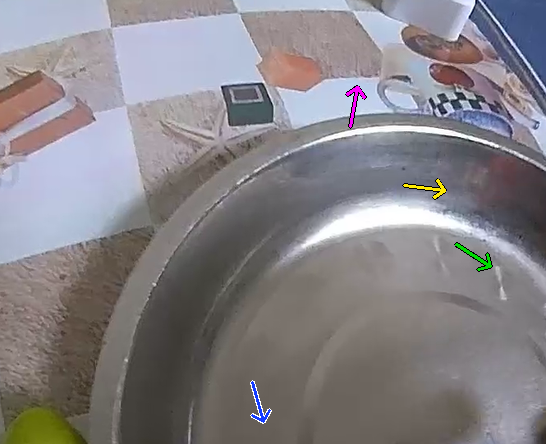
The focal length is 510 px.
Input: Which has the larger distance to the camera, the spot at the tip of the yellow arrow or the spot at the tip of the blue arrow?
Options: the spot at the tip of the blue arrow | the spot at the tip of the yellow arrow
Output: the spot at the tip of the yellow arrow
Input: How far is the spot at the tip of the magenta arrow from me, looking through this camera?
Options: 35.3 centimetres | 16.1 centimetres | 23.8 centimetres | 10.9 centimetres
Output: 23.8 centimetres
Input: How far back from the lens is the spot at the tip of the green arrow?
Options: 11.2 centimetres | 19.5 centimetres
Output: 19.5 centimetres
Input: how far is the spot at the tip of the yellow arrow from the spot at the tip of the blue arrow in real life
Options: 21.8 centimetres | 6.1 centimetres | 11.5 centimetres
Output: 11.5 centimetres
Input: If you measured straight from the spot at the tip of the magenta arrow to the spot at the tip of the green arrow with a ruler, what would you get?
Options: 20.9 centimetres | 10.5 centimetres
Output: 10.5 centimetres
